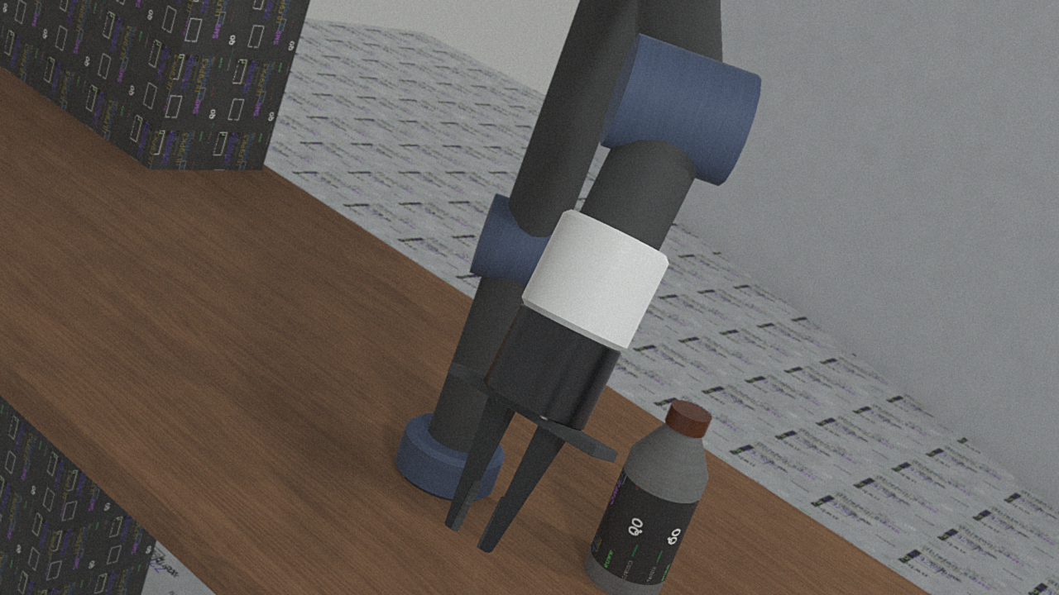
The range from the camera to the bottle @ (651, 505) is 953 mm.
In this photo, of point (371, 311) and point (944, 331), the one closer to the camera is point (371, 311).
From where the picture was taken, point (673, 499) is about 950 mm away.
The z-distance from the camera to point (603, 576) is 978 mm.
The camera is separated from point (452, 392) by 1013 mm.
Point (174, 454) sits 955 mm from the camera.
